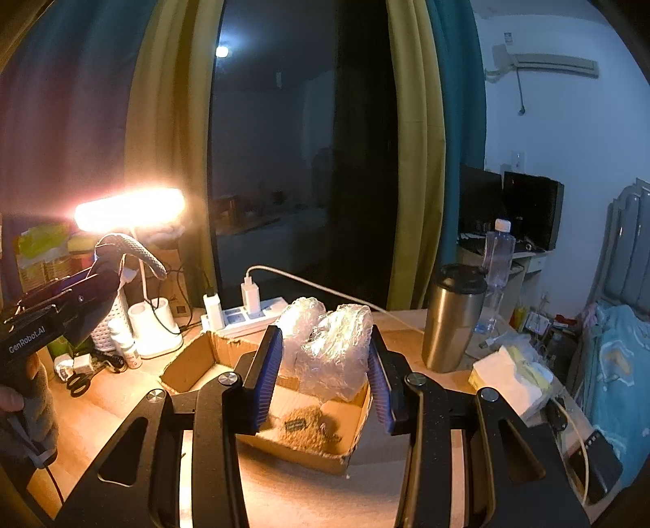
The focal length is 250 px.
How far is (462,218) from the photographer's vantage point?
1245 mm

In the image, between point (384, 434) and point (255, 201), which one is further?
point (255, 201)

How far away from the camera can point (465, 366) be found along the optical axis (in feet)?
1.168

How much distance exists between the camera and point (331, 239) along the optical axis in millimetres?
965

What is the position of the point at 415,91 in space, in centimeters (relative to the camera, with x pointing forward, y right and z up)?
(69.9, 34.0, 63.1)

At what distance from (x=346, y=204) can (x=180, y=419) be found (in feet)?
3.099

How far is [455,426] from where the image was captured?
6.2 cm

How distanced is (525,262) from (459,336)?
50.31 inches

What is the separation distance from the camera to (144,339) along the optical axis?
382 millimetres

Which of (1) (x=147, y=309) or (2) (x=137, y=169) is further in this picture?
(2) (x=137, y=169)

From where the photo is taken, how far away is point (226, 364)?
36.9cm

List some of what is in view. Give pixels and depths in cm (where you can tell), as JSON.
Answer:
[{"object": "power strip", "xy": [243, 314], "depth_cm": 49.1}, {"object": "lit desk lamp", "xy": [130, 210], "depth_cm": 24.3}, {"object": "open cardboard box", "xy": [308, 446]}, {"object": "steel tumbler", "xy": [450, 321], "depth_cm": 31.6}]

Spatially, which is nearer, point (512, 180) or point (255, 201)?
point (255, 201)

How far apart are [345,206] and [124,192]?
0.770 metres

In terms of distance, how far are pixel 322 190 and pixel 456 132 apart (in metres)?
0.616

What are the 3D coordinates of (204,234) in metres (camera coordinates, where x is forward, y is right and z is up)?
(0.554, -0.283, 0.074)

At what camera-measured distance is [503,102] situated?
4.154 ft

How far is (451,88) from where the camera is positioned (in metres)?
0.743
